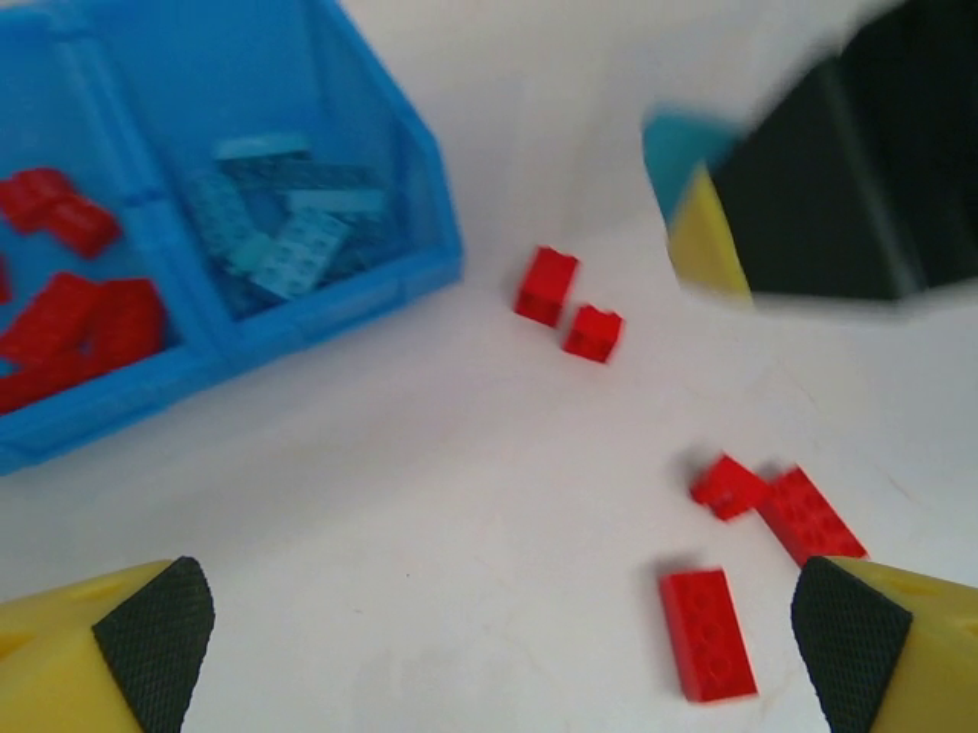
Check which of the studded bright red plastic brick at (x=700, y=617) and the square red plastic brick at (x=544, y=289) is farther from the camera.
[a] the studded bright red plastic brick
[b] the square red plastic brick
[b]
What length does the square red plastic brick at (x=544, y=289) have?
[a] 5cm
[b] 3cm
[a]
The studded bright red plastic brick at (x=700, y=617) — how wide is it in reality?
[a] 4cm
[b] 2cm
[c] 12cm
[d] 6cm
[a]
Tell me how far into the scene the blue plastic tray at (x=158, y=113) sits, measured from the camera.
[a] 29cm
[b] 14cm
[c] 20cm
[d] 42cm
[d]
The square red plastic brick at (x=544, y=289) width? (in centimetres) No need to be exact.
3cm
